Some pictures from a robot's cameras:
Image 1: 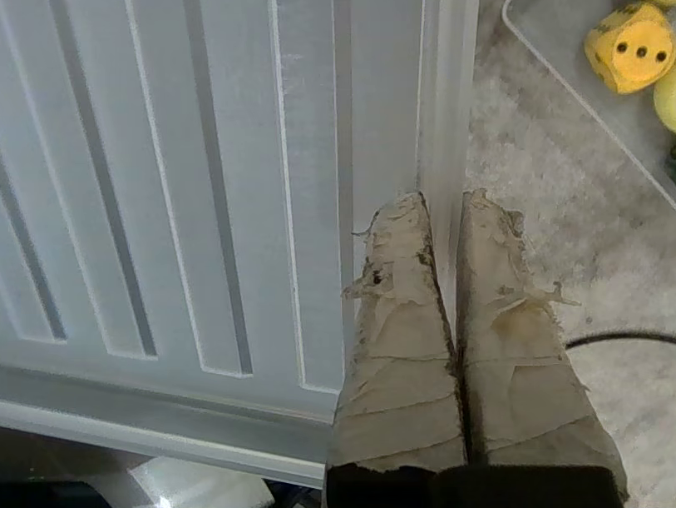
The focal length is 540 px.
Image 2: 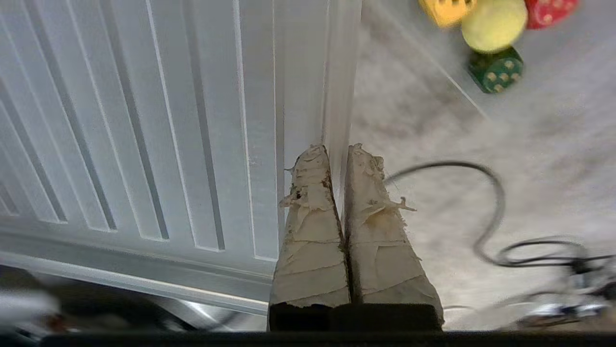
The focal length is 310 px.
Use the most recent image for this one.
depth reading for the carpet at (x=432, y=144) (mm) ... 495
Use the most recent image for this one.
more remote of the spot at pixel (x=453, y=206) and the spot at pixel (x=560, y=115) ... spot at pixel (x=453, y=206)
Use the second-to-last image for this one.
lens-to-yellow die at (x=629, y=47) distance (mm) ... 361
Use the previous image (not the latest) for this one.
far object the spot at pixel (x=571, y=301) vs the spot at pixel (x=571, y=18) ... spot at pixel (x=571, y=301)
